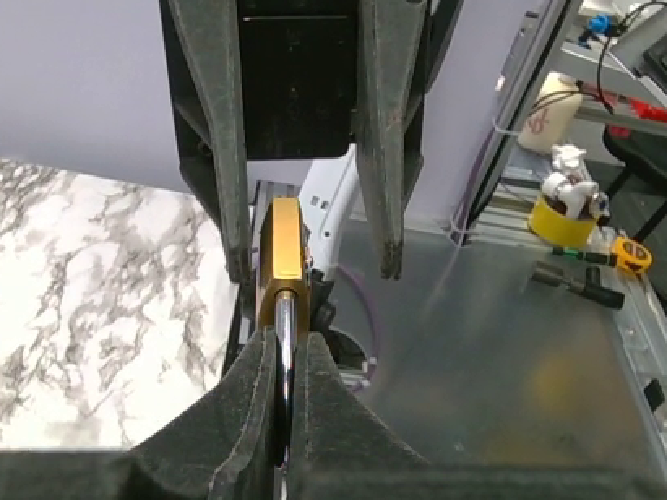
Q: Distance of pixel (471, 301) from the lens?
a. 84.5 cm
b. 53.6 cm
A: a
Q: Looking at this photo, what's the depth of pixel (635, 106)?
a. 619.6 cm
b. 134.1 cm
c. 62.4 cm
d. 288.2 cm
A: b
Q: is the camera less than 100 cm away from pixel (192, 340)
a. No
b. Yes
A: b
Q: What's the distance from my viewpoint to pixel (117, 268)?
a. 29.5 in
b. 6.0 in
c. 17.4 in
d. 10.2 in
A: a
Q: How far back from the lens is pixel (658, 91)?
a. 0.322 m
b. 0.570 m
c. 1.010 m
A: b
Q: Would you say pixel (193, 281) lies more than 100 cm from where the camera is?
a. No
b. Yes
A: a
